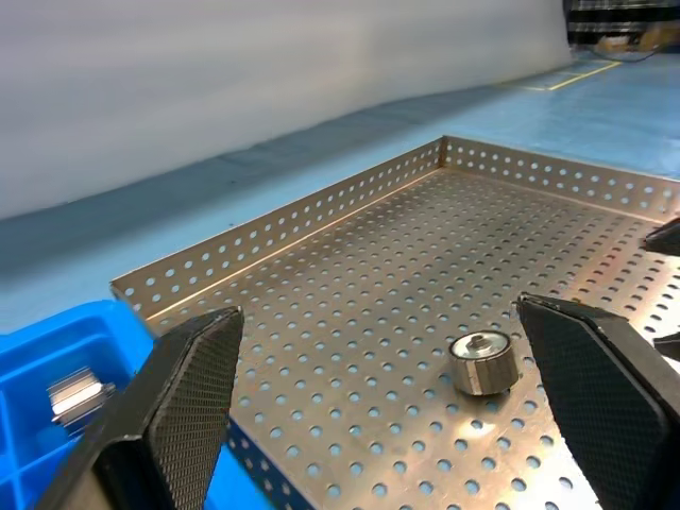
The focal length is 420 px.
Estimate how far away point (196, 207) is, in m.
0.452
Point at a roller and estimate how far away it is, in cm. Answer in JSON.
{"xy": [482, 361], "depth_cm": 22.4}
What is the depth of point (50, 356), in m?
0.211
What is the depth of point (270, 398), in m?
0.243
